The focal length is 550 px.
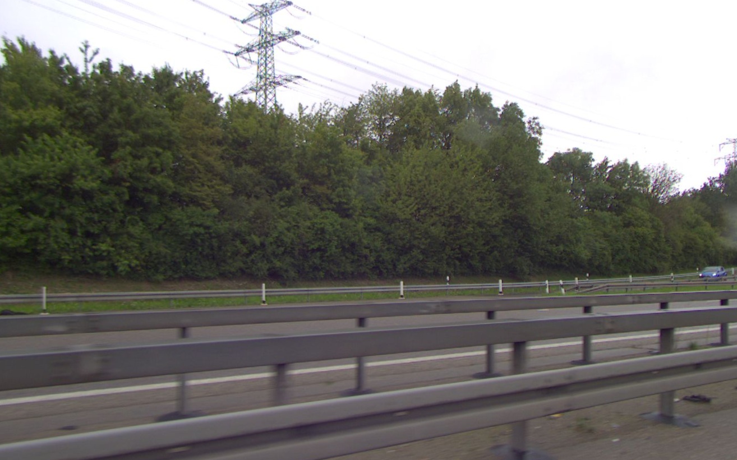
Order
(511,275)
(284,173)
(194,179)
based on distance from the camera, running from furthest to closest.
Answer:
(511,275) → (284,173) → (194,179)

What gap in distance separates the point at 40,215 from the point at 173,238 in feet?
23.3

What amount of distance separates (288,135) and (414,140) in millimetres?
17928

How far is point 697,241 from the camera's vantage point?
78.0 meters

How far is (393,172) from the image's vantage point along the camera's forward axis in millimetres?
43058

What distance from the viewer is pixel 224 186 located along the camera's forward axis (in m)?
33.8

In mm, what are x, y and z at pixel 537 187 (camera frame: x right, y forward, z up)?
(14540, 48603, 3507)

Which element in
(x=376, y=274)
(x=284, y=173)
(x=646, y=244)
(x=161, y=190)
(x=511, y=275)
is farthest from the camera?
(x=646, y=244)

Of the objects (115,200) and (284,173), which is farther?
(284,173)

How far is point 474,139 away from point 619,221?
1168 inches

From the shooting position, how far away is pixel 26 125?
26.6 meters

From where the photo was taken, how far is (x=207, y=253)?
32.3 m

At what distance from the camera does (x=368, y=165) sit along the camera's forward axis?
41510 mm

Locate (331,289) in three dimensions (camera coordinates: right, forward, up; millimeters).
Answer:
(-2300, 33935, -3573)

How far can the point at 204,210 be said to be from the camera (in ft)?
102

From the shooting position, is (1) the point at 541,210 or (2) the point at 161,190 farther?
(1) the point at 541,210

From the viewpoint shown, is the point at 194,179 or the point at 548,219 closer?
the point at 194,179

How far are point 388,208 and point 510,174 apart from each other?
11781 mm

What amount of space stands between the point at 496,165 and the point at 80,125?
32.8 meters

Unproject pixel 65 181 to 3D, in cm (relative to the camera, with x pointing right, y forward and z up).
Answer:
(-1534, 2736, 237)

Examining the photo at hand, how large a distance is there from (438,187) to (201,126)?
61.1 ft

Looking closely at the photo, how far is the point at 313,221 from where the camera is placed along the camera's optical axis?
36.1m

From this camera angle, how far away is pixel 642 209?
69447 mm
